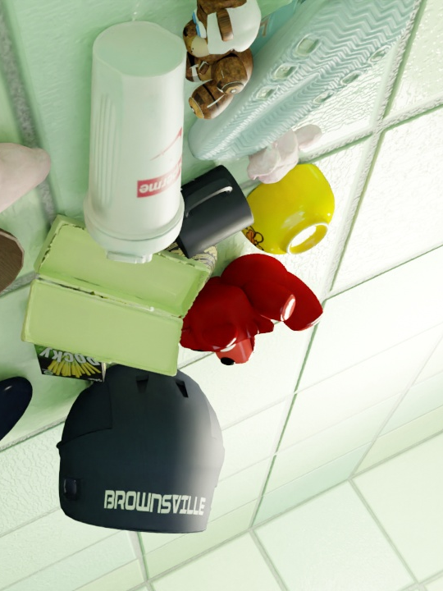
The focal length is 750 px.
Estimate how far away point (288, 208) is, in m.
0.858
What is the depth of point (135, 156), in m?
0.605
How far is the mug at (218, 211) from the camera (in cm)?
77.4
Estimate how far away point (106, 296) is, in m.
0.769
